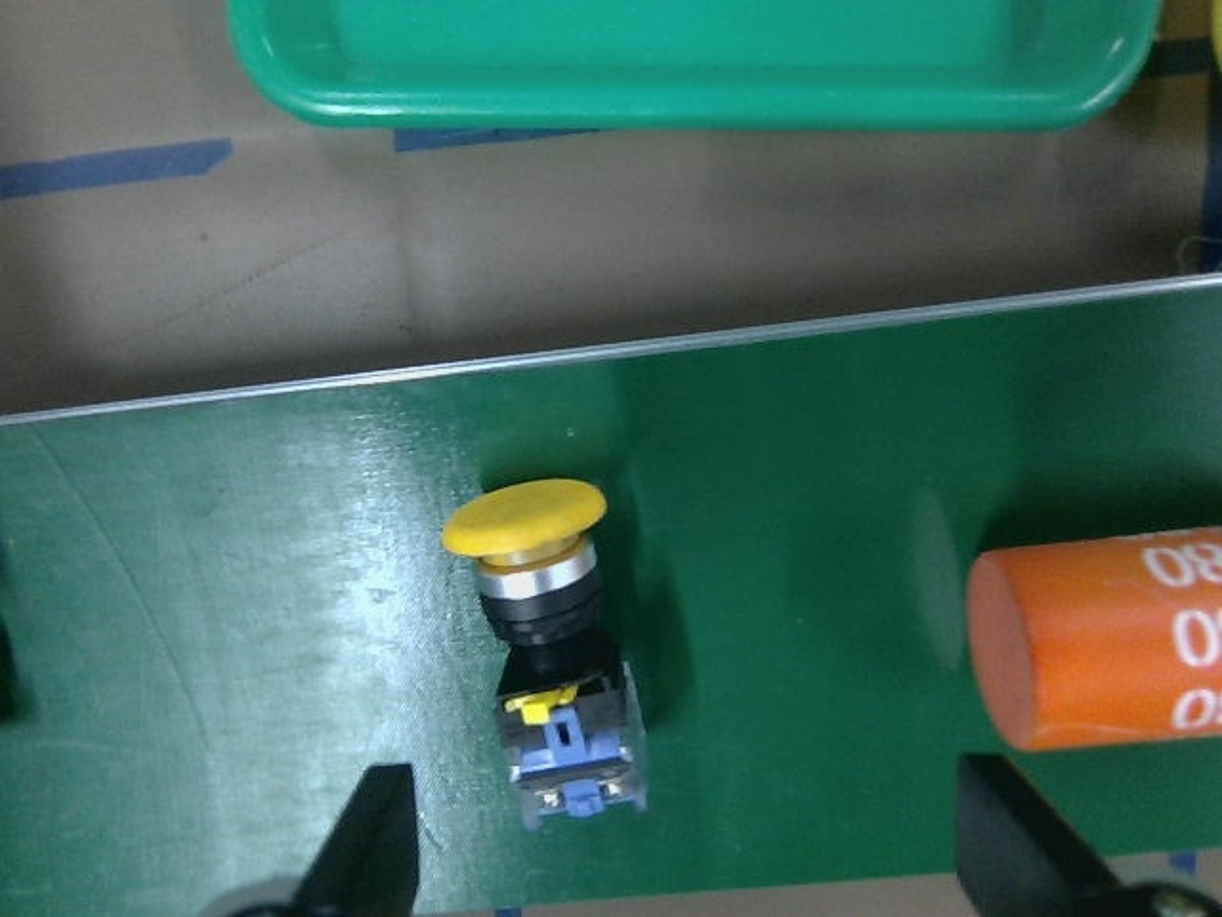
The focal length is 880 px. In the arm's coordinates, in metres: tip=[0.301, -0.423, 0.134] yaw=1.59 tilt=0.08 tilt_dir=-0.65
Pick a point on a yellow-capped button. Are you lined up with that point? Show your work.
Yellow-capped button: at (524, 524)
Going straight down, the gripper lands at: (675, 642)
Error right in the picture ≈ -0.034 m
Error up in the picture ≈ 0.037 m
Picture right, in the arm's axes = (cos(yaw), sin(yaw)) = (cos(1.59), sin(1.59)) = (-0.019, 1.000)
Picture up, in the arm's axes = (-sin(yaw), cos(yaw)) = (-1.000, -0.019)
Move = error right × picture right + error up × picture up = -0.034 × (-0.019, 1.000) + 0.037 × (-1.000, -0.019) = (-0.036, -0.035) m
New position = tip + move = (0.301, -0.423) + (-0.036, -0.035) = (0.265, -0.458) m
Distance to move = √((-0.036)² + (-0.035)²) = 0.050 m
Lined up (within 0.02 m)? 0.050 ≥ 0.02, so no
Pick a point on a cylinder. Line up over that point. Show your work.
Cylinder: at (1096, 635)
Going straight down, the gripper lands at: (675, 642)
Error right in the picture ≈ 0.092 m
Error up in the picture ≈ 0.012 m
Picture right, in the arm's axes = (cos(yaw), sin(yaw)) = (cos(1.59), sin(1.59)) = (-0.019, 1.000)
Picture up, in the arm's axes = (-sin(yaw), cos(yaw)) = (-1.000, -0.019)
Move = error right × picture right + error up × picture up = 0.092 × (-0.019, 1.000) + 0.012 × (-1.000, -0.019) = (-0.014, 0.092) m
New position = tip + move = (0.301, -0.423) + (-0.014, 0.092) = (0.287, -0.331) m
Distance to move = √((-0.014)² + 0.092²) = 0.093 m
Lined up already (within 0.02 m)? 0.093 ≥ 0.02, so no
